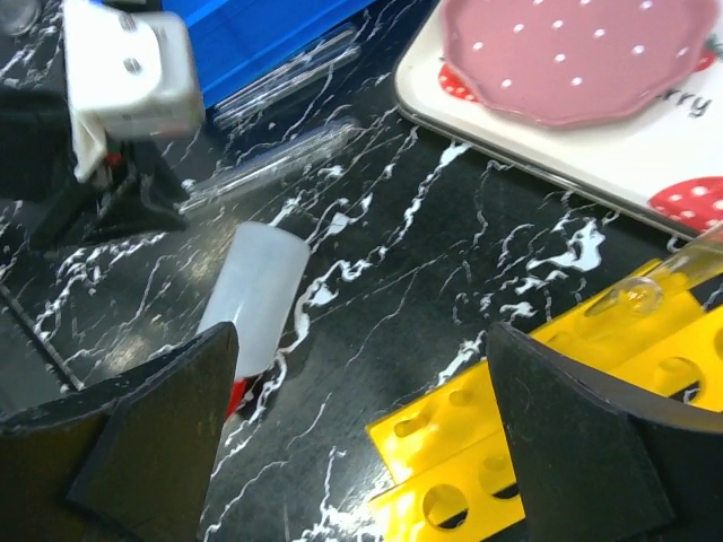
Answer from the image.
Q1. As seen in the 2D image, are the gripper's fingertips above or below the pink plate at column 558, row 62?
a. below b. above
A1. a. below

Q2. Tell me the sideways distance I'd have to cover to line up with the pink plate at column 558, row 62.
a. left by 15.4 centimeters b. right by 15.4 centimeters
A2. b. right by 15.4 centimeters

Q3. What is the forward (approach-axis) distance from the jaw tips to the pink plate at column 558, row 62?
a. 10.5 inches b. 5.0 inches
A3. a. 10.5 inches

